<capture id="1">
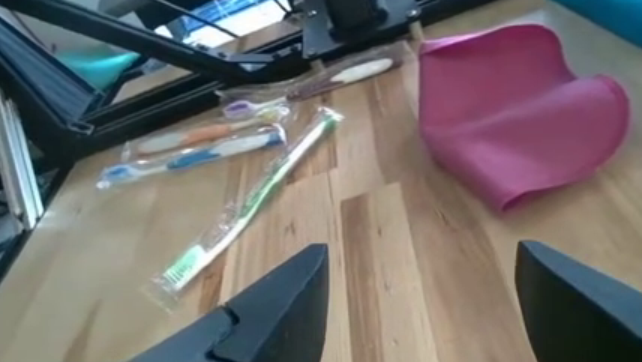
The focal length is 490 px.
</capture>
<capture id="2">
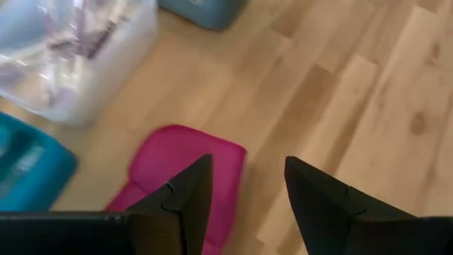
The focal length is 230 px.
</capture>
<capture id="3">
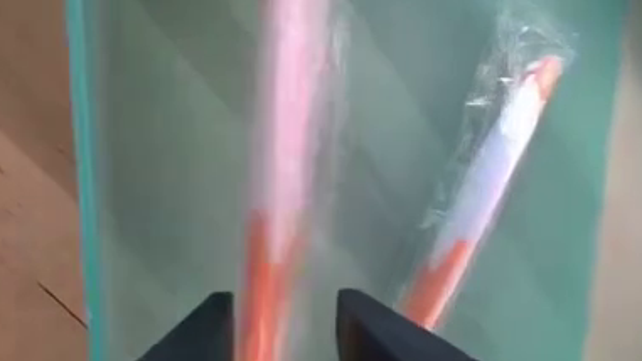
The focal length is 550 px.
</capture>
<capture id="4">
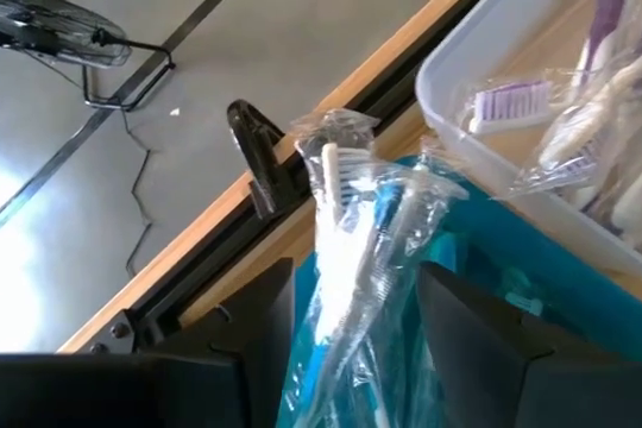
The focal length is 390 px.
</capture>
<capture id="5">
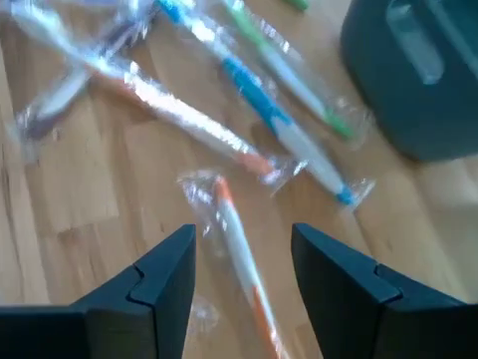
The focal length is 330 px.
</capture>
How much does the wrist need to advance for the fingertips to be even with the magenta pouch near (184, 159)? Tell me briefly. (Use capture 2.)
11.3cm.
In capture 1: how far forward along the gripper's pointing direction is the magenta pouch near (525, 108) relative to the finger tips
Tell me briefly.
Close to 21.1cm.
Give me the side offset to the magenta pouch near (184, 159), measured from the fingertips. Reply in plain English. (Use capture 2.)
5.5cm to the left to line up with the magenta pouch near (184, 159).
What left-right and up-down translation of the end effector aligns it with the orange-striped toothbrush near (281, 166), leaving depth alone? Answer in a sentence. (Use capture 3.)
The offset is 0.0cm to the left and 1.7cm up.
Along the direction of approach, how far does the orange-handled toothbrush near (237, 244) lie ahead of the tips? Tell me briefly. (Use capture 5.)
6.1cm or so.
